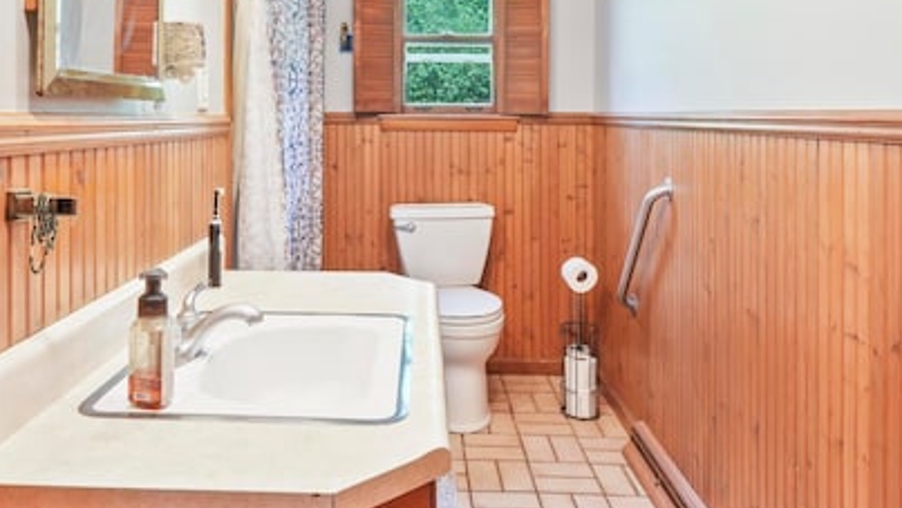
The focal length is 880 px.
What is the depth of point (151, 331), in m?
1.21
